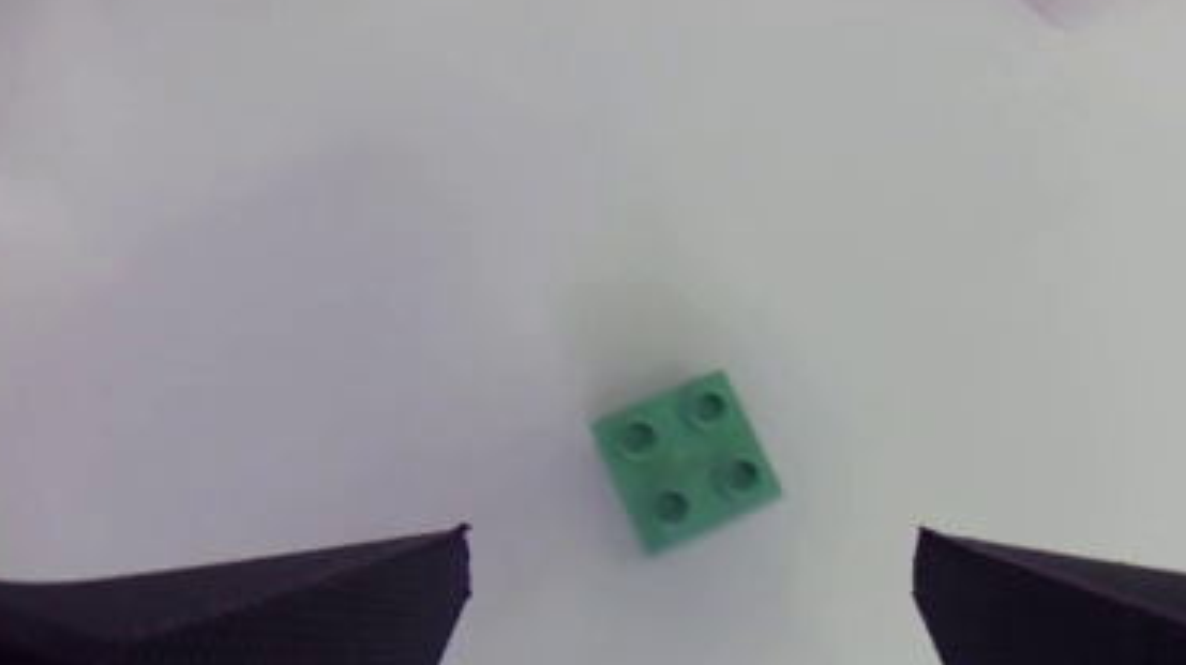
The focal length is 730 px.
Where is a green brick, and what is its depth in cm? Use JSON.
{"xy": [682, 457], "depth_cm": 15.9}
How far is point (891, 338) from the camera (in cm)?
18.5
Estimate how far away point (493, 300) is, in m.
0.179
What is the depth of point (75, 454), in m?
0.154
